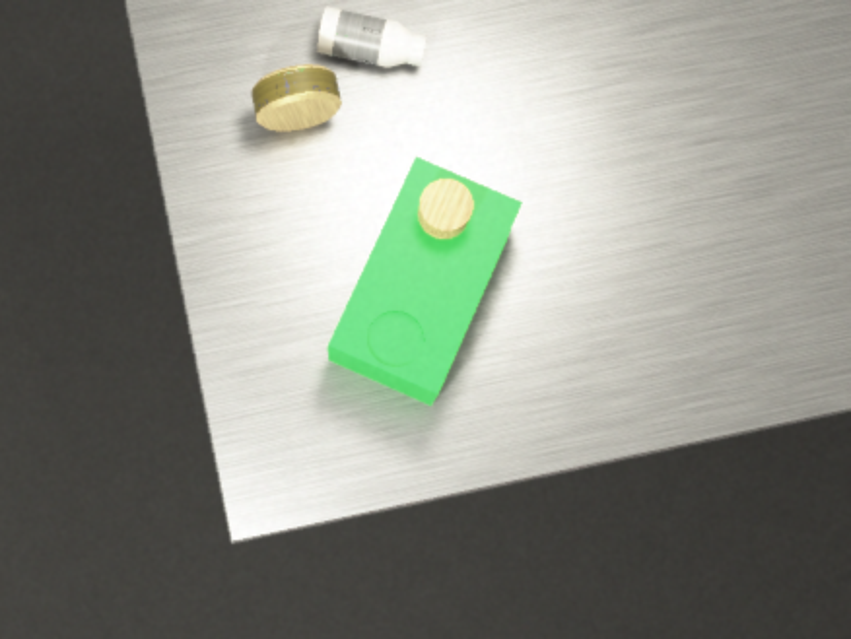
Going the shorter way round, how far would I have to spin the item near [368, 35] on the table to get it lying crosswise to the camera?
12 degrees
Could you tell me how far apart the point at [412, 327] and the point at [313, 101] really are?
0.238 m
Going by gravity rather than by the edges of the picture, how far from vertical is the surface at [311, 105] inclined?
2 degrees
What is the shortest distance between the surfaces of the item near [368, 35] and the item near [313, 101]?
0.031 m
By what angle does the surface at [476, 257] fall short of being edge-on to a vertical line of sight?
90 degrees
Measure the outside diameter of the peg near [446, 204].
0.048 m
